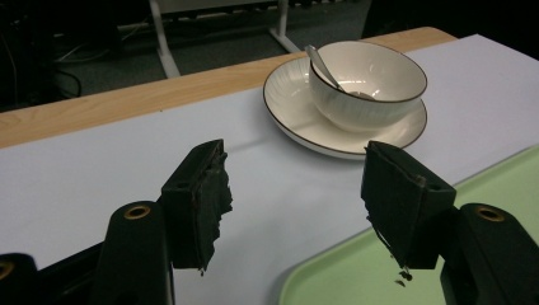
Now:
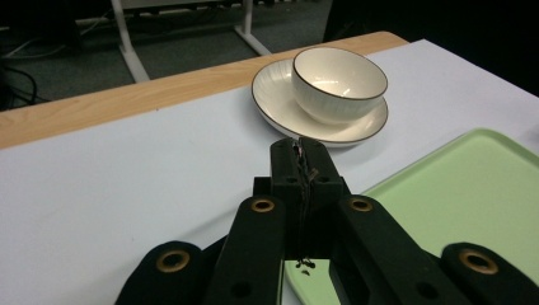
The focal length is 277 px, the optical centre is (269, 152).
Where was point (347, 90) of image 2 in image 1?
[376, 92]
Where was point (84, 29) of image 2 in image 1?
[125, 35]
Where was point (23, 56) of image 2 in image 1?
[72, 60]
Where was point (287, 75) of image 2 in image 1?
[307, 74]
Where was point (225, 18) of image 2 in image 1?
[260, 21]
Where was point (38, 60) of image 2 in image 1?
[85, 63]
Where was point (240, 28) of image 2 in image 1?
[275, 30]
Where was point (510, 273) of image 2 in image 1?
on the gripper
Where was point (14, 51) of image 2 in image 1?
[65, 55]
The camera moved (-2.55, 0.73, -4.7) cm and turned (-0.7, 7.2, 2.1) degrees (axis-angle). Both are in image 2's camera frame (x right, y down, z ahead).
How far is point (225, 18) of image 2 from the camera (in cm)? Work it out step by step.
Same point in image 1: (260, 21)
Lens distortion: small
Without the rotation = (260, 21) rotated by (0.7, -7.2, -2.1) degrees = (220, 16)
Disparity in x = 220 - 225 = -5 px, too small to triangulate
Depth by eye ≈ 208.4 cm
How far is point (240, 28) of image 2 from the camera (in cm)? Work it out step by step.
Same point in image 1: (275, 30)
Lens distortion: small
Without the rotation = (275, 30) rotated by (0.7, -7.2, -2.1) degrees = (235, 26)
Disparity in x = 235 - 240 = -5 px, too small to triangulate
Depth by eye ≈ 191.0 cm
